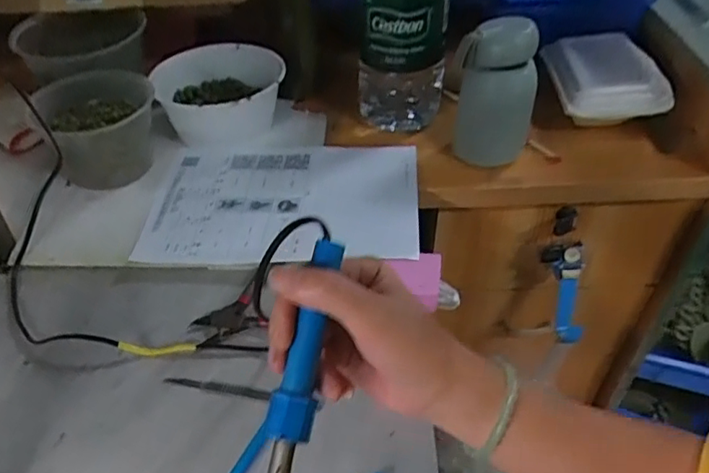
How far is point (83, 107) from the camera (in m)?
0.663
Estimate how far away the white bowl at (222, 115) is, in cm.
78.3
